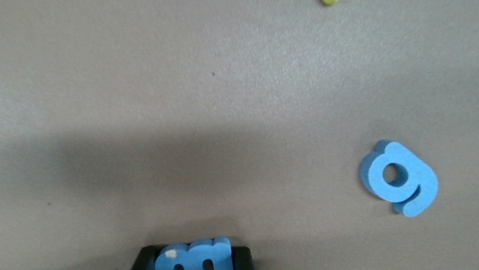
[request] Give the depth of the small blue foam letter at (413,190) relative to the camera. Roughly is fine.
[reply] Approx. 0.14 m.
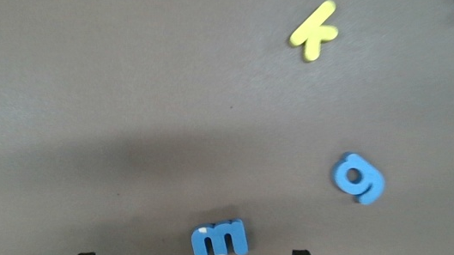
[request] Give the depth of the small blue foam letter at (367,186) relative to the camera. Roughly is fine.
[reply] Approx. 0.21 m.
